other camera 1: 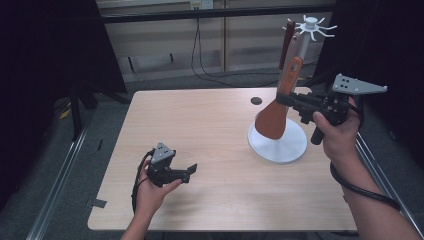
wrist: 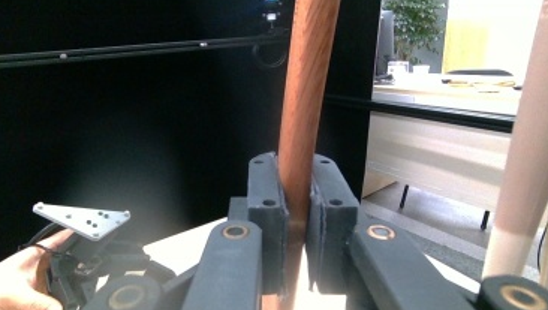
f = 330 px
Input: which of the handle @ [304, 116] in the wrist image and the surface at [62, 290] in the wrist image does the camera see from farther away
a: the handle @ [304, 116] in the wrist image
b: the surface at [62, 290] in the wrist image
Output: b
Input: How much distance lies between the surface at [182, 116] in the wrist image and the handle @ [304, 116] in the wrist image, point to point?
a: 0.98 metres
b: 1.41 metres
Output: b
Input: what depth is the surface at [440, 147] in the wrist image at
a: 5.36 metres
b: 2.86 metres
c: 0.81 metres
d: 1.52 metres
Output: d
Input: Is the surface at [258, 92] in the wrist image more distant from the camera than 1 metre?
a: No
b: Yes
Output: b
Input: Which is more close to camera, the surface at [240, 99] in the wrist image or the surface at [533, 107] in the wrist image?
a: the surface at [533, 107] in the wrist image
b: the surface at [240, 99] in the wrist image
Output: a
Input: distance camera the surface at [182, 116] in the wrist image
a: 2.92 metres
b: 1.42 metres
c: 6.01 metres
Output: b
